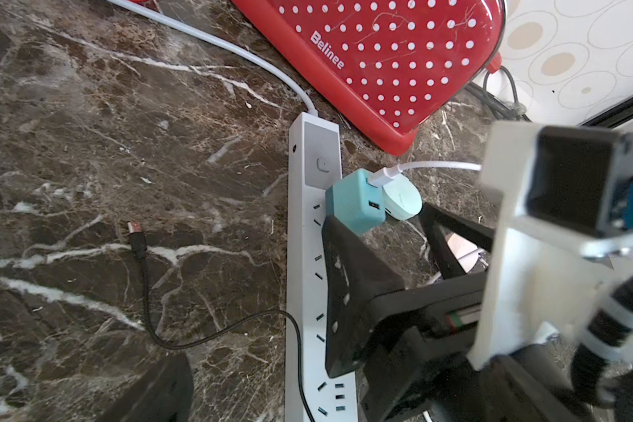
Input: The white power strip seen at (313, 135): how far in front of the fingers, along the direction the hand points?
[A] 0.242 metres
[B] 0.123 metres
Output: [A] 0.242 metres
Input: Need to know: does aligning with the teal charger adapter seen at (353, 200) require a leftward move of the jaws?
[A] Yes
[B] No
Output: [B] No
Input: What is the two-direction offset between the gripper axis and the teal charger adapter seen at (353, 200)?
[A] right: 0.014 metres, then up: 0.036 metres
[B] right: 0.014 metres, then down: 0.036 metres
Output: [B] right: 0.014 metres, then down: 0.036 metres
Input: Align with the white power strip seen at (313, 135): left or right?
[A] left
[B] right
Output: [A] left
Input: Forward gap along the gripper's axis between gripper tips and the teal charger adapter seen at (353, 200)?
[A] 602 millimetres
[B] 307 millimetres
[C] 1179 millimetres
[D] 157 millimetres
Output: [D] 157 millimetres
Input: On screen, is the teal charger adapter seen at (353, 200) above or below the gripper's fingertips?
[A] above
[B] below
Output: [A] above
